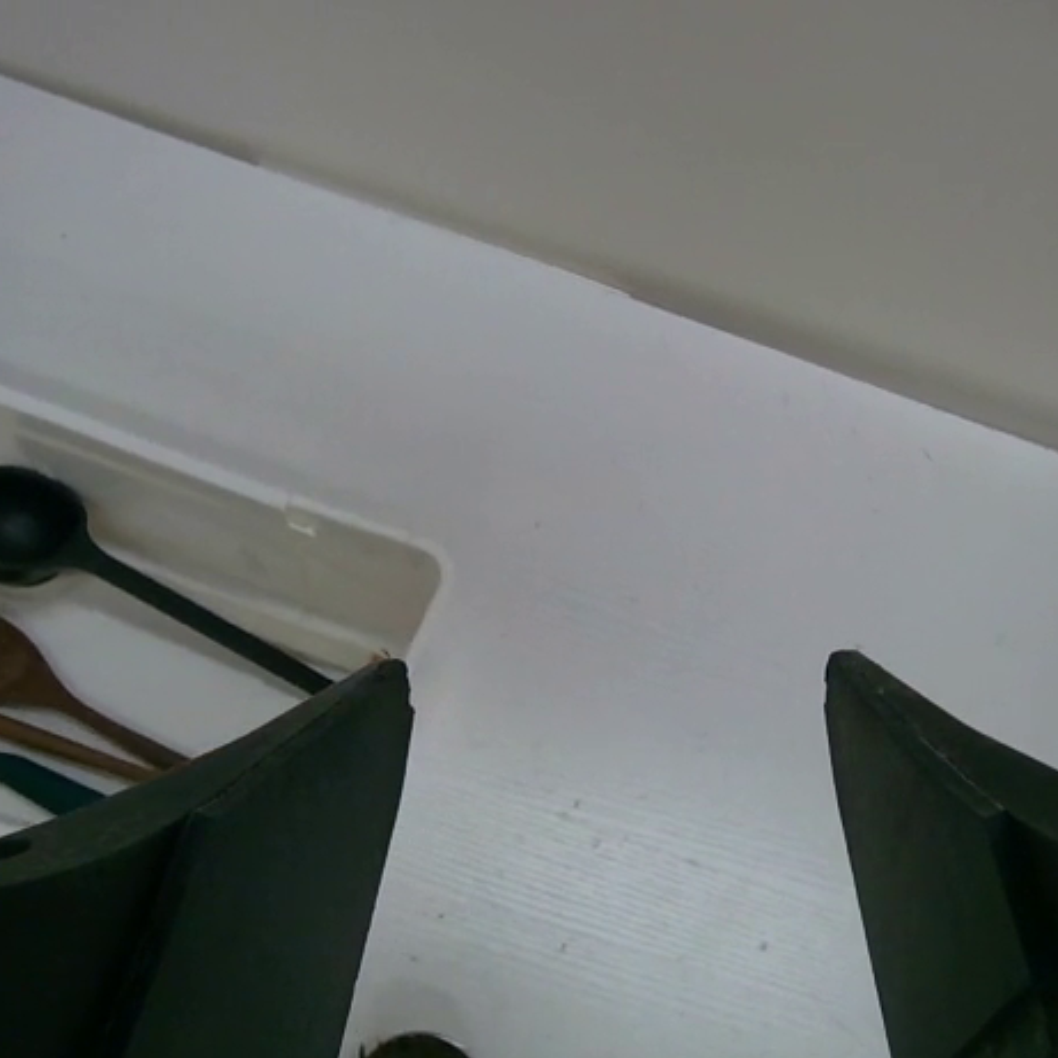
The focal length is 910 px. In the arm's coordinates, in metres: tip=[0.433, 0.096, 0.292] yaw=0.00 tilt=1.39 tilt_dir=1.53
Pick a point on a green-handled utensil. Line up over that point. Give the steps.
Green-handled utensil: at (35, 781)
Where the gripper would land: (503, 910)
Error right in the image ≈ -0.184 m
Error up in the image ≈ 0.040 m
Image right, in the arm's axes = (cos(yaw), sin(yaw)) = (cos(0.00), sin(0.00)) = (1.000, 0.000)
Image up, in the arm's axes = (-sin(yaw), cos(yaw)) = (0.000, 1.000)
Move = error right * image right + error up * image up = -0.184 * (1.000, 0.000) + 0.040 * (0.000, 1.000) = (-0.184, 0.040) m
New position = tip + move = (0.433, 0.096) + (-0.184, 0.040) = (0.249, 0.136) m
Length of the move = sqrt((-0.184)^2 + 0.040^2) = 0.188 m
Lined up before the move (within 0.02 m)? 0.188 >= 0.02, so no
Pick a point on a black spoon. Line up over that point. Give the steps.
Black spoon: at (14, 526)
Where the gripper would land: (503, 910)
Error right in the image ≈ -0.203 m
Error up in the image ≈ 0.128 m
Image right, in the arm's axes = (cos(yaw), sin(yaw)) = (cos(0.00), sin(0.00)) = (1.000, 0.000)
Image up, in the arm's axes = (-sin(yaw), cos(yaw)) = (0.000, 1.000)
Move = error right * image right + error up * image up = -0.203 * (1.000, 0.000) + 0.128 * (0.000, 1.000) = (-0.203, 0.128) m
New position = tip + move = (0.433, 0.096) + (-0.203, 0.128) = (0.230, 0.224) m
Length of the move = sqrt((-0.203)^2 + 0.128^2) = 0.240 m
Lined up before the move (within 0.02 m)? 0.240 >= 0.02, so no
